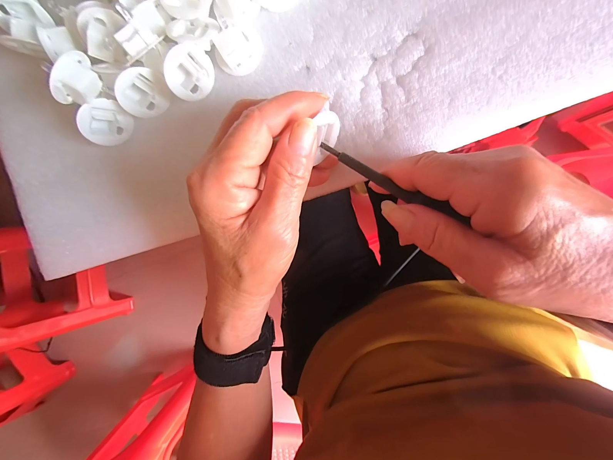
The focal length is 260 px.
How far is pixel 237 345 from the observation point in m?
0.161

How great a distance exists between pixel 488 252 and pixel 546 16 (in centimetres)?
15.4

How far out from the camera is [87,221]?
206 millimetres

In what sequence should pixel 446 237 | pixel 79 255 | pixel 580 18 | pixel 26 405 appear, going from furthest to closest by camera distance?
pixel 26 405, pixel 79 255, pixel 580 18, pixel 446 237

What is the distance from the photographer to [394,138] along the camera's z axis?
0.172m

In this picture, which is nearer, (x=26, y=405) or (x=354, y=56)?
(x=354, y=56)

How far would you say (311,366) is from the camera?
0.303 meters

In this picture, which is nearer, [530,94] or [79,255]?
[530,94]

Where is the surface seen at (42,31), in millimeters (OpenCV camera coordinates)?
(-175, -132, 171)

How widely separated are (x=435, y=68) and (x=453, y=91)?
0.018 meters

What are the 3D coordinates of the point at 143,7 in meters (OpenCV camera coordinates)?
(-0.102, -0.139, 0.161)

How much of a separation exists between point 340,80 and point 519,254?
14.6 centimetres

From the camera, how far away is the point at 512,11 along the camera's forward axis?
6.10 inches

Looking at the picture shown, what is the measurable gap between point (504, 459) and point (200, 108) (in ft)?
0.949

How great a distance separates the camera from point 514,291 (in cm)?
11.1

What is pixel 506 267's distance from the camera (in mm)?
109

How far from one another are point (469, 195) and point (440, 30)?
0.122 m

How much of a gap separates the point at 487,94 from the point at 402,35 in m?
0.066

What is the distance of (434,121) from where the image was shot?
16.6 cm

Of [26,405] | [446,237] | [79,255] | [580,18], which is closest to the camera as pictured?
[446,237]

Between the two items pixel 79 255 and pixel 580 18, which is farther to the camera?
pixel 79 255

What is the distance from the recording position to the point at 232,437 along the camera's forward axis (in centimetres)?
18.1

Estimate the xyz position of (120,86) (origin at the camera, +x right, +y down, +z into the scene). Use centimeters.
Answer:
(-12.0, -9.3, 16.7)
